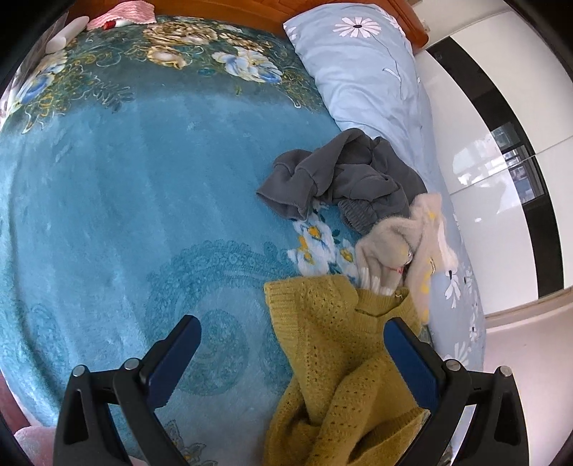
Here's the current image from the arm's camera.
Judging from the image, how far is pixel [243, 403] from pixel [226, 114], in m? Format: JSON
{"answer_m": 0.422}
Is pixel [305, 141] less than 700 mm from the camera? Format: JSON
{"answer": true}
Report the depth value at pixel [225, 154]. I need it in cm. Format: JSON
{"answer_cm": 29.1}
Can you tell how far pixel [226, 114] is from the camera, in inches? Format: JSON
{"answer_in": 12.4}
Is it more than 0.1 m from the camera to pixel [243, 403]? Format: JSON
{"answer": true}
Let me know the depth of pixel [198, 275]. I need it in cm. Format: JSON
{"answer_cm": 22.5}
